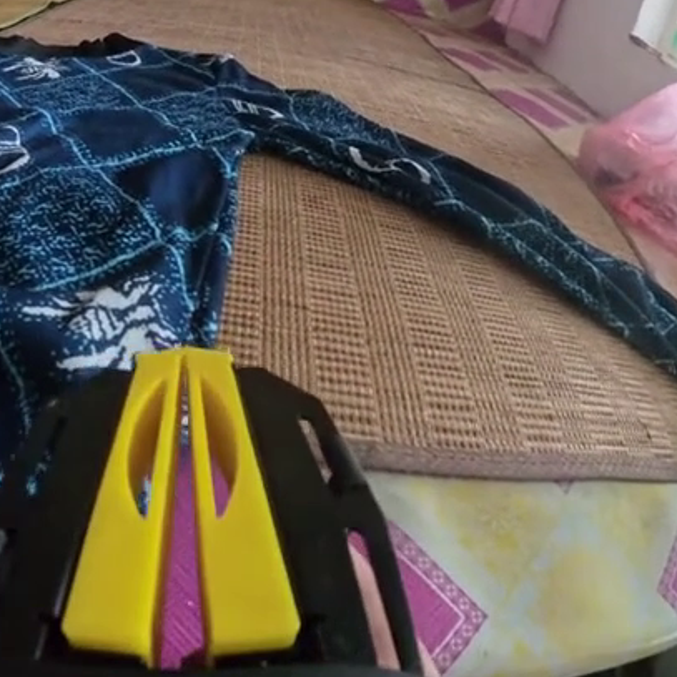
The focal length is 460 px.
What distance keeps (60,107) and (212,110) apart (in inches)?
10.93

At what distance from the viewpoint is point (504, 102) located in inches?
63.03

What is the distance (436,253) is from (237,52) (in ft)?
2.945

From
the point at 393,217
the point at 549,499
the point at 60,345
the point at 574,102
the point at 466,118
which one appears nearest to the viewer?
the point at 60,345

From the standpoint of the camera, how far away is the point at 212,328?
17.33 inches

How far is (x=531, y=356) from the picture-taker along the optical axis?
604mm

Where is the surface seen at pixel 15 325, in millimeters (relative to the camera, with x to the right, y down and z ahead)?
(-255, -13, 311)

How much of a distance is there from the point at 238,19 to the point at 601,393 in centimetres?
168.4

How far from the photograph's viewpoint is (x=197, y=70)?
902mm

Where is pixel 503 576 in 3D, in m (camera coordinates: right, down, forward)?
(0.166, 0.214, 0.405)

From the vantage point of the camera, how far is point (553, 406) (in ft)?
1.828

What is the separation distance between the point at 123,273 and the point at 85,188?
0.530ft

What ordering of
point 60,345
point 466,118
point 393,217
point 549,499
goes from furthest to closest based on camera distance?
point 466,118 > point 393,217 > point 549,499 > point 60,345

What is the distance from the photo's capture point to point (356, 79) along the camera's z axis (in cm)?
122.1

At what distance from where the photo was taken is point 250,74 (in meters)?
0.959

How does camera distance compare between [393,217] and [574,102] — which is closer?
[393,217]

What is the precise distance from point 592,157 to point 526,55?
2300 mm

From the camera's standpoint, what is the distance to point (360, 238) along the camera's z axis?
25.88 inches

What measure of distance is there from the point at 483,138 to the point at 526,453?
0.916 m

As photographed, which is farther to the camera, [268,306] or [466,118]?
[466,118]

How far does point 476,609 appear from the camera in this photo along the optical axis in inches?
14.82

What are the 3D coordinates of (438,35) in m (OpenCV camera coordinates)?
(0.681, -1.713, 2.442)

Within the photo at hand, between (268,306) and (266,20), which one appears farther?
(266,20)
